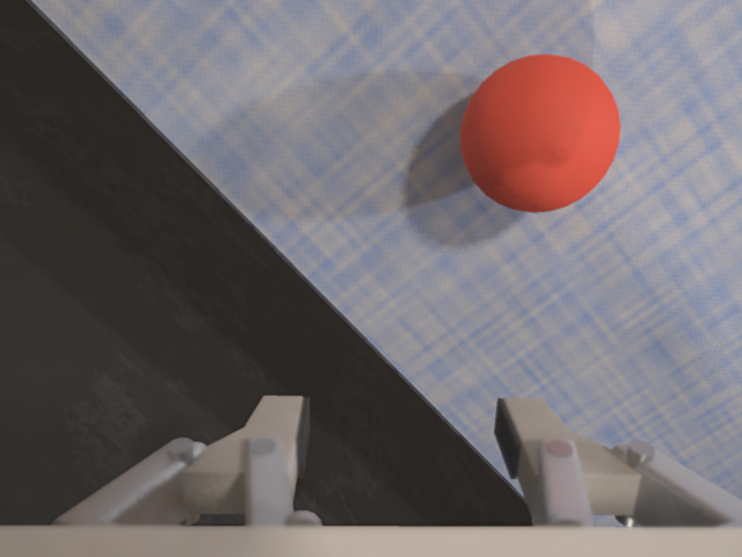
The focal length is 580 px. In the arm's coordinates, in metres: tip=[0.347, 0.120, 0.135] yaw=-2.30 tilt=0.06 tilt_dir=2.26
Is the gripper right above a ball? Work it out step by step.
Ball: pixel (539, 132)
Spot straight below the gripper: (390, 274)
Offset right in the picture ≈ 0.034 m
Offset up in the picture ≈ 0.055 m
Picture right, in the arm's axes = (cos(yaw), sin(yaw)) = (cos(-2.30), sin(-2.30)) = (-0.666, -0.746)
Picture up, in the arm's axes = (-sin(yaw), cos(yaw)) = (0.746, -0.666)
Move = offset right * picture right + offset up * picture up = 0.034 * (-0.666, -0.746) + 0.055 * (0.746, -0.666) = (0.018, -0.062) m
New position = tip + move = (0.347, 0.120) + (0.018, -0.062) = (0.365, 0.058) m
Length of the move = sqrt(0.018^2 + (-0.062)^2) = 0.065 m
Lined up (within 0.02 m)? 0.065 >= 0.02, so no
